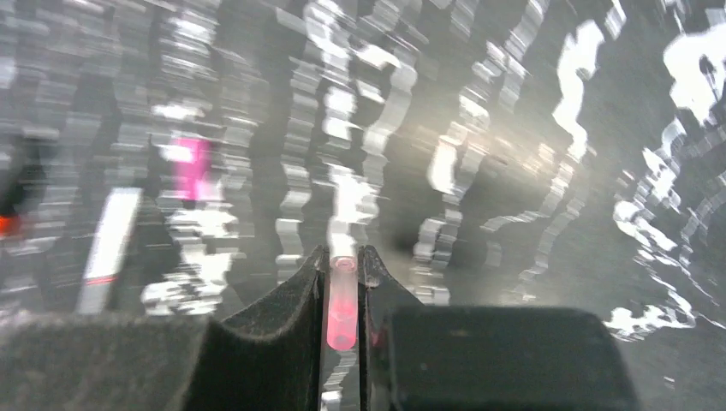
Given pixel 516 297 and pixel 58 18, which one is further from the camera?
pixel 58 18

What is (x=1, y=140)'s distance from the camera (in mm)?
304

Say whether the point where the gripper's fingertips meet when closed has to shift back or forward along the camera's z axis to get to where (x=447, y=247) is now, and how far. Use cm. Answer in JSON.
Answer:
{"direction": "forward", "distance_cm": 6.9}

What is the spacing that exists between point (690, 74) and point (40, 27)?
425 mm

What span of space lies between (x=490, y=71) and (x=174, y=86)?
208mm

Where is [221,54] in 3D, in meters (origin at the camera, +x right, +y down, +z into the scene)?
(-0.094, -0.102, 0.244)

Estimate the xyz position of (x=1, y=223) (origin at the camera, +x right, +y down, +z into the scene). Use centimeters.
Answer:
(-31.0, 1.2, 31.5)

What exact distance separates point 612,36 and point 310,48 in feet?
0.540

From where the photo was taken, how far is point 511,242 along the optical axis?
8.21 inches

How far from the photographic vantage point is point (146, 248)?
10.89 inches

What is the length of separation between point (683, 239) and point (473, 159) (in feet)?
0.369

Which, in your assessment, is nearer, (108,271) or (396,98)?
(396,98)

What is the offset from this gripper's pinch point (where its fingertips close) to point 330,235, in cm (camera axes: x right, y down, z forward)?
(-1.4, -0.1, 8.8)

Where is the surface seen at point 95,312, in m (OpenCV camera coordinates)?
(-0.214, 0.083, 0.292)

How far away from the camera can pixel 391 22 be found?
8.40 inches

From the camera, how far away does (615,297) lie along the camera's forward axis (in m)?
0.198

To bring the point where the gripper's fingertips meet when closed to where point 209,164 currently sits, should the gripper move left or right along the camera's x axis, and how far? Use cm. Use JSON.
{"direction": "left", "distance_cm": 9.8}

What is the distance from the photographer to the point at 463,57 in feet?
0.673

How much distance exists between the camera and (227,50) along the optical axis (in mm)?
242

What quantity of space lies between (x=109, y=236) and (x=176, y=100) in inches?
4.54

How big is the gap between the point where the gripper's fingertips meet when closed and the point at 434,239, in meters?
0.086

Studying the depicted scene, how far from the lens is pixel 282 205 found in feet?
0.799

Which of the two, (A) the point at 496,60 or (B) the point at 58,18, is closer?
(A) the point at 496,60

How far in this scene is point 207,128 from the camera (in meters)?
0.252

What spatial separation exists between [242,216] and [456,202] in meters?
0.141
